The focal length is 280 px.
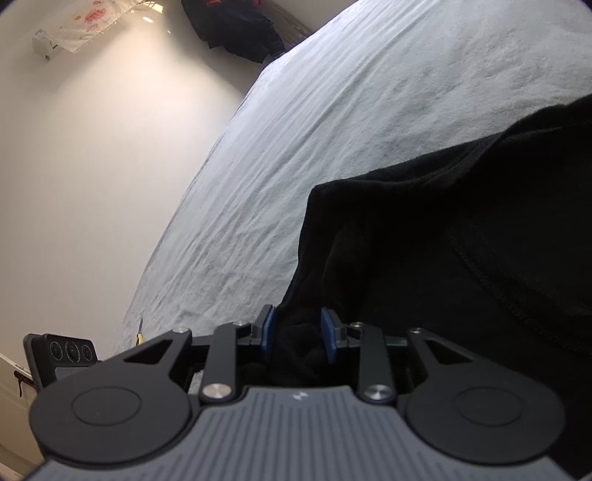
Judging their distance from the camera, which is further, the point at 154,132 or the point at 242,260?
the point at 154,132

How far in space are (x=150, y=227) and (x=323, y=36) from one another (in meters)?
1.40

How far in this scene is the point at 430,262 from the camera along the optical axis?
0.12 metres

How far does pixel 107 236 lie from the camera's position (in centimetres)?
133.6

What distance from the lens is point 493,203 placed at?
9.6cm

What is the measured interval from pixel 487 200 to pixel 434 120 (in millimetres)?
101

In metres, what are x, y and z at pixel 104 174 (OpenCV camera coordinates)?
(-1.194, -0.437, 1.349)

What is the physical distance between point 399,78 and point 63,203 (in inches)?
69.62

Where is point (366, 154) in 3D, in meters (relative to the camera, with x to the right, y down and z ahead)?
(0.057, -0.076, 0.217)

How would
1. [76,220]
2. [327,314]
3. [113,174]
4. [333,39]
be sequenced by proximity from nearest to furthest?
[327,314]
[333,39]
[76,220]
[113,174]

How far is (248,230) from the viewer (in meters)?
0.34

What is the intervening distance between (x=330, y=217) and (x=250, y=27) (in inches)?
87.17

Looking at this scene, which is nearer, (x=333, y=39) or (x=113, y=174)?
(x=333, y=39)

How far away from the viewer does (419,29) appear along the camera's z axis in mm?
257

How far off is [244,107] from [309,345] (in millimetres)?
1284

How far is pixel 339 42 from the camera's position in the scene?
51.9 centimetres

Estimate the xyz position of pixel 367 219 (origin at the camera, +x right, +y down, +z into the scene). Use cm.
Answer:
(3.8, -1.4, 14.9)

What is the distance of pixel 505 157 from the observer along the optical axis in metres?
0.09

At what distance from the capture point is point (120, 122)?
4.641ft

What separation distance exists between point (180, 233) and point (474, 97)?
77.0 cm

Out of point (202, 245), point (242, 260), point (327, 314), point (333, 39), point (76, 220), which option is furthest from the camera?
point (76, 220)

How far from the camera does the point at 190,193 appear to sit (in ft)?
3.38
